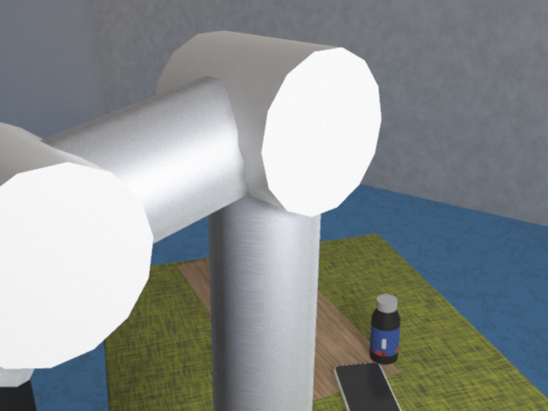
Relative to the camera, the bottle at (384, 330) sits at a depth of 0.922 metres.
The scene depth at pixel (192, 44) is 0.432 metres.
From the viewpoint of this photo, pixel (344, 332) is 1.023 metres away.
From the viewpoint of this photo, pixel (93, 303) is 0.324 metres away.
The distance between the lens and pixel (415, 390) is 0.892 metres.
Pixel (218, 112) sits 0.371 metres from the camera.
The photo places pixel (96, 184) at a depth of 0.306 metres.
